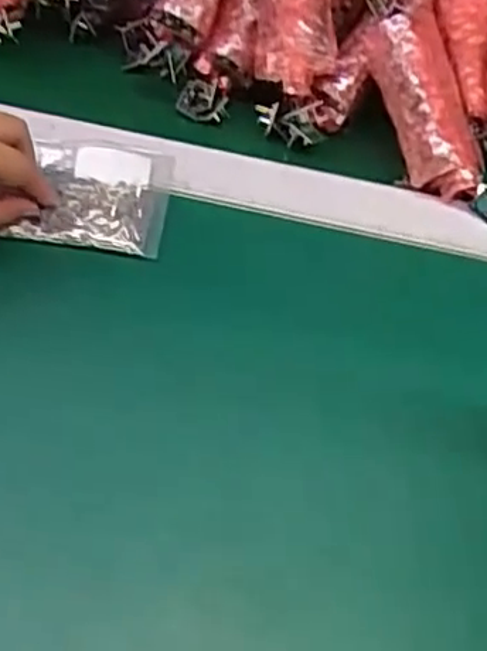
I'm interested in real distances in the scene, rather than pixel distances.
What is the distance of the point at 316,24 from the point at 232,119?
0.252ft

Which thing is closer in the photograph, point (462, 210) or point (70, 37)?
point (462, 210)

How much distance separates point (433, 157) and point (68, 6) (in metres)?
0.25

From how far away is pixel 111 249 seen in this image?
1.482 ft

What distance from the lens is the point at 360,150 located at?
50.9 centimetres

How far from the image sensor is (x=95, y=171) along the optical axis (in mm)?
475

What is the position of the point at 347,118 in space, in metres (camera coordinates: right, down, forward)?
(0.065, -0.130, 0.516)

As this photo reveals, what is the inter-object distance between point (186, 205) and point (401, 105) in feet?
0.45

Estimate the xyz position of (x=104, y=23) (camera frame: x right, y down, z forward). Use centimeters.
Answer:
(-9.1, -19.6, 53.6)

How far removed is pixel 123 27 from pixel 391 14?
17.0cm

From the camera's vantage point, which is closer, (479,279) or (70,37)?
(479,279)

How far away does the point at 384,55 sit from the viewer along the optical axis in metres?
0.48

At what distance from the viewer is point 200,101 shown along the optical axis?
20.17 inches

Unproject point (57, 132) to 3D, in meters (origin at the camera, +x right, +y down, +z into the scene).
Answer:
(-0.112, -0.116, 0.494)

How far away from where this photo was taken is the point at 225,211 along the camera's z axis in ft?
1.56

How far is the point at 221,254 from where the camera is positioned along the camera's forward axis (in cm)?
46.4

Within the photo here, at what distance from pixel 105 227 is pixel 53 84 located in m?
0.13

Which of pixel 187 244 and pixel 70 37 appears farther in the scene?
pixel 70 37

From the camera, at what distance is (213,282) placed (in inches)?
17.98

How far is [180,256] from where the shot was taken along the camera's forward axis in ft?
1.52

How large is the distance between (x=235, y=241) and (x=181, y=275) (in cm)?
3.8
